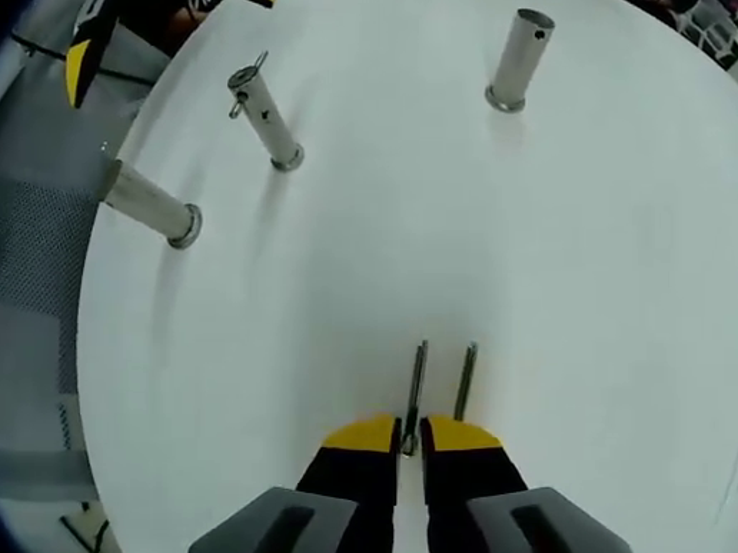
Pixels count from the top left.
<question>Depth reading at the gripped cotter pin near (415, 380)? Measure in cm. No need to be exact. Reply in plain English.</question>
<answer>12 centimeters or so.</answer>
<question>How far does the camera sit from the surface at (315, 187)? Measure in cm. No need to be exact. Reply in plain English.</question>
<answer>The depth is 15 centimeters.</answer>
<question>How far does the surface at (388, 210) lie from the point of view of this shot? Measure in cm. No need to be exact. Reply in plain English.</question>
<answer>Close to 14 centimeters.</answer>
